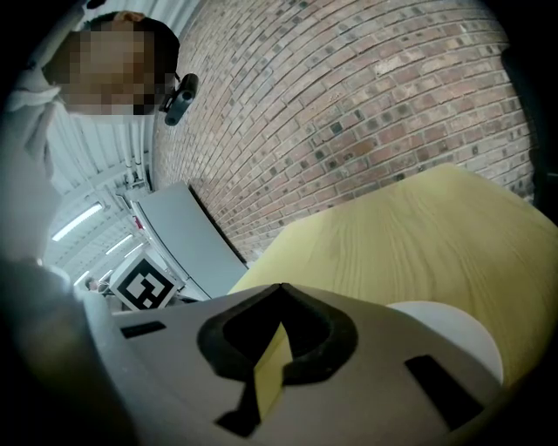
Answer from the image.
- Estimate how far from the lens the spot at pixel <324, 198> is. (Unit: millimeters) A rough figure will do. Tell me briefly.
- That's 629 millimetres.
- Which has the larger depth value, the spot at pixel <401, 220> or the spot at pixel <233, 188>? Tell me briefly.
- the spot at pixel <233, 188>
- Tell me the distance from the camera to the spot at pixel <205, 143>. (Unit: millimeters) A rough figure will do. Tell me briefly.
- Roughly 818 millimetres.
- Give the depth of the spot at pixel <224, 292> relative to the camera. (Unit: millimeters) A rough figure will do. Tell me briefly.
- Around 1148 millimetres.
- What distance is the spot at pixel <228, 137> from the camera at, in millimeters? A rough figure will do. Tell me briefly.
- Depth: 702 millimetres.
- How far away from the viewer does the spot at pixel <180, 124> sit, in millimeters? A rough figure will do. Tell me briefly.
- The depth is 838 millimetres.
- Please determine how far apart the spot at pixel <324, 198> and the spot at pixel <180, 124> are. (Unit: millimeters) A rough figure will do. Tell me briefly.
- 1352 millimetres or so.
